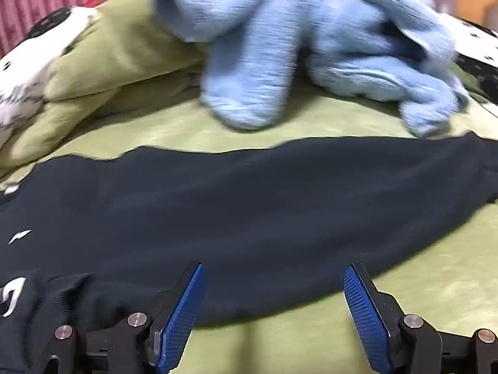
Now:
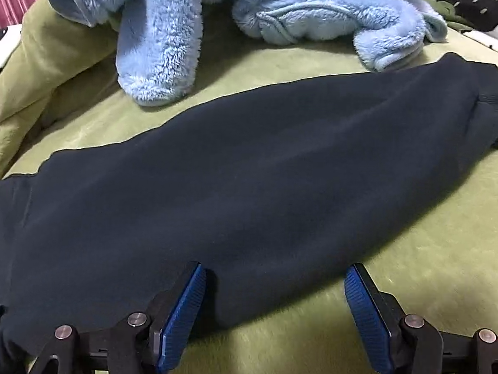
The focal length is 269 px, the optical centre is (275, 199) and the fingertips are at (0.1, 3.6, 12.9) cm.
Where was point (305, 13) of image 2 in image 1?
[368, 78]
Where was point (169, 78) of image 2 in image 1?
[262, 109]
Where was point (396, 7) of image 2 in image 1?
[437, 88]
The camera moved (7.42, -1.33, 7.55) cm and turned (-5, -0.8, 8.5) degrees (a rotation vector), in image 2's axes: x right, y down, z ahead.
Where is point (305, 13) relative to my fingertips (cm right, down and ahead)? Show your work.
Match in image 1: (368, 78)
Lens distortion: too large to triangulate
Depth by eye ~ 23.7 cm
Right of the camera ~ 3.3 cm
Down from the camera ~ -20.0 cm
From the fingertips = (right, down, depth) - fingertips = (3.3, -20.0, 23.7) - (0.1, 3.6, 12.9) = (3.2, -23.6, 10.8) cm
Between the fingers? no
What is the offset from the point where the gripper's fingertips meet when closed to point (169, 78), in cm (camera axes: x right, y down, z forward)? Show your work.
Match in image 1: (262, 109)
Lens distortion: too large to triangulate
Depth by eye ~ 23.2 cm
Right of the camera ~ -10.5 cm
Down from the camera ~ -12.0 cm
From the fingertips = (right, down, depth) - fingertips = (-10.5, -12.0, 23.2) - (0.1, 3.6, 12.9) = (-10.6, -15.6, 10.3) cm
Between the fingers? no
